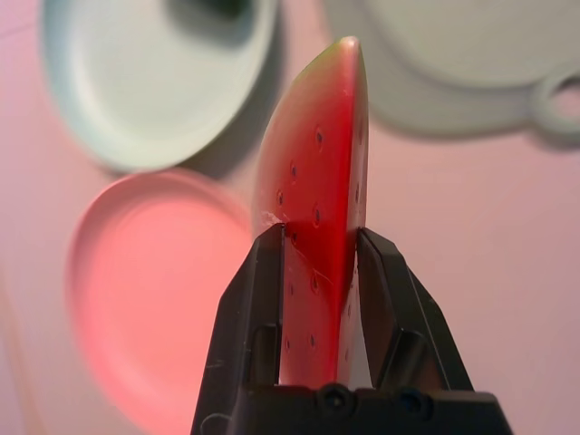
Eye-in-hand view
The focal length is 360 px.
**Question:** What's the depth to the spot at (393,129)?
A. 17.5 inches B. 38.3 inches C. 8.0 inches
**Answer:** C

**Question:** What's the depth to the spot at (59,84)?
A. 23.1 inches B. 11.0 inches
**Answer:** B

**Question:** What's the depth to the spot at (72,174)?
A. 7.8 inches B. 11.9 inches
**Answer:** B

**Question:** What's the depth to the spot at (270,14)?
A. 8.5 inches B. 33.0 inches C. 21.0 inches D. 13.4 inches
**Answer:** A

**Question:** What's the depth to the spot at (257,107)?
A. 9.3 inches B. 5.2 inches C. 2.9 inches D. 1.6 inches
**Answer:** A

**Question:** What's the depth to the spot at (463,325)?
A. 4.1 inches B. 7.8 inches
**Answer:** B

